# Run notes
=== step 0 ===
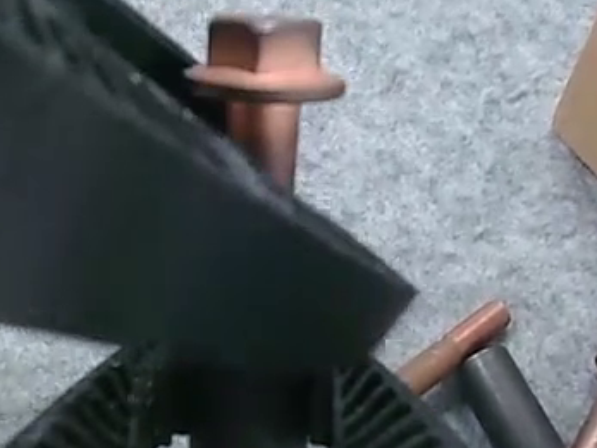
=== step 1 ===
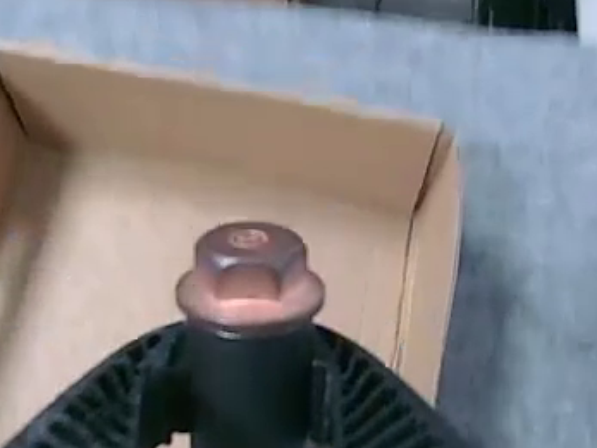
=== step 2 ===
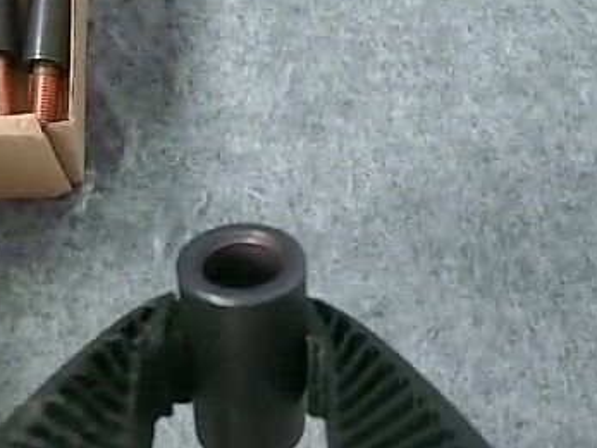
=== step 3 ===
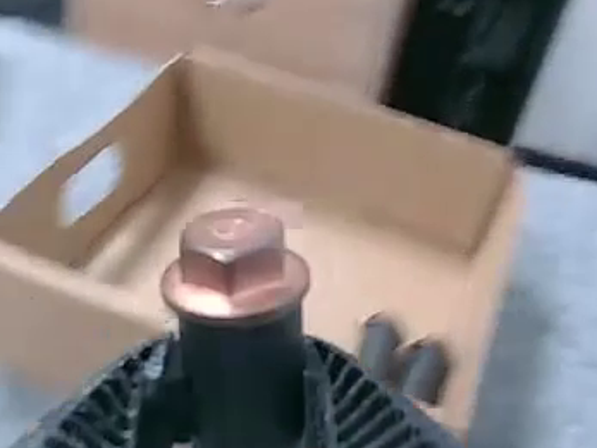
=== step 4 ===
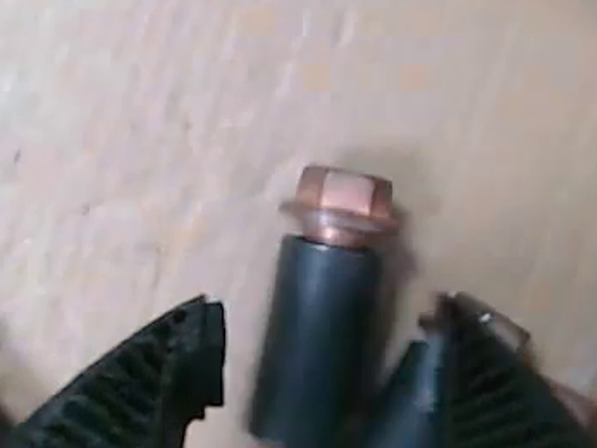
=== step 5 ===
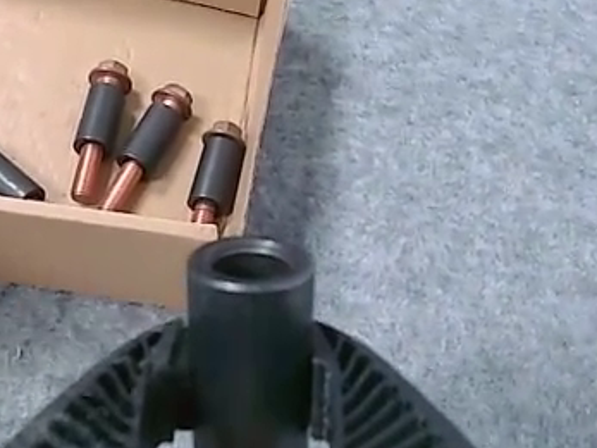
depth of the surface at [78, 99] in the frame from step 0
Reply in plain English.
I'd say 2.7 inches.
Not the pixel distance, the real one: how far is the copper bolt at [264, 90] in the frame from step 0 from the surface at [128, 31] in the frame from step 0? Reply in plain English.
Roughly 1.1 inches in a straight line.
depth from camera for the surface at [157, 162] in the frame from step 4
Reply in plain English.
The surface at [157, 162] in the frame from step 4 sits about 5.4 inches away.
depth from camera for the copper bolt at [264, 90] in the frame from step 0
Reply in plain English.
Looks like 3.9 inches.
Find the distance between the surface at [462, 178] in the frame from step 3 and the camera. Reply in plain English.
It's about 15.9 inches away.
